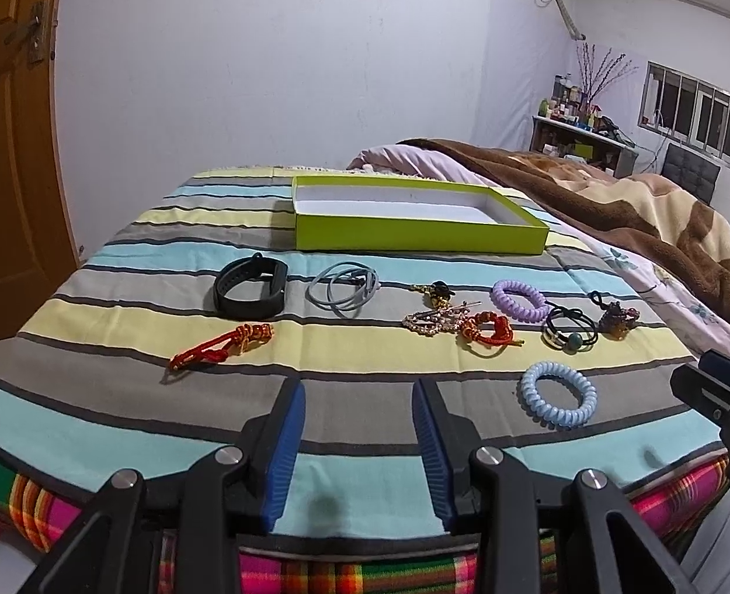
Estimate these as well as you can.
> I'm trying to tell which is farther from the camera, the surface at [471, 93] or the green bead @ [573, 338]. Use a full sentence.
Ranking the surface at [471, 93] and the green bead @ [573, 338] by depth, the farther comes out as the surface at [471, 93].
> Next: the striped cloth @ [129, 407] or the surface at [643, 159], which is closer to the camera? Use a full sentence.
In the comparison between the striped cloth @ [129, 407] and the surface at [643, 159], the closer to the camera is the striped cloth @ [129, 407].
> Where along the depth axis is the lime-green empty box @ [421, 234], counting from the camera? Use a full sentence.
The camera is separated from the lime-green empty box @ [421, 234] by 33.7 cm.
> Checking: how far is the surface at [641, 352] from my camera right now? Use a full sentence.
The estimated depth of the surface at [641, 352] from the camera is 24.1 cm.
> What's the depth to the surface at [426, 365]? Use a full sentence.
The surface at [426, 365] lies at roughly 21.6 cm from the camera.
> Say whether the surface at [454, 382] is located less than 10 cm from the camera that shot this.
No.
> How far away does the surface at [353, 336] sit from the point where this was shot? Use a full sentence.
The surface at [353, 336] lies at roughly 23.4 cm from the camera.
